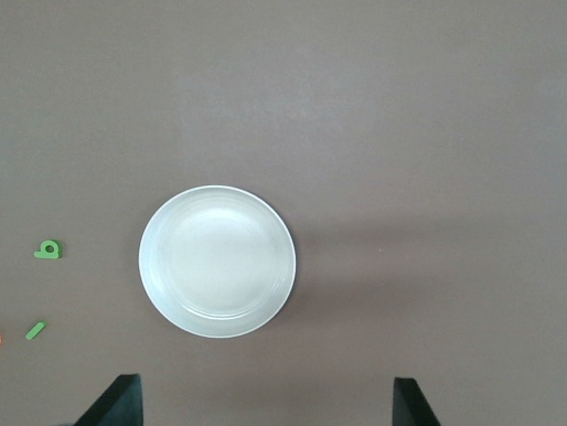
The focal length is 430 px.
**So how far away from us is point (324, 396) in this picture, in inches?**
22.9 inches

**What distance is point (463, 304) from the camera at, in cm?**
55.7 centimeters

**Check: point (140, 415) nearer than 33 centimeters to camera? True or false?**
True

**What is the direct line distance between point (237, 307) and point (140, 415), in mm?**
413 millimeters

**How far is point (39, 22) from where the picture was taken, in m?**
0.543 meters

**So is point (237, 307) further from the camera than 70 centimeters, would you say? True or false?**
False

